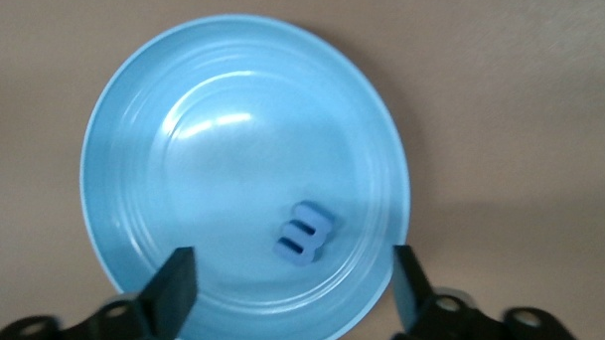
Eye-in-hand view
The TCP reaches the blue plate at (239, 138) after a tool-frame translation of four centimetres to the left, four centimetres up and eight centimetres forward.
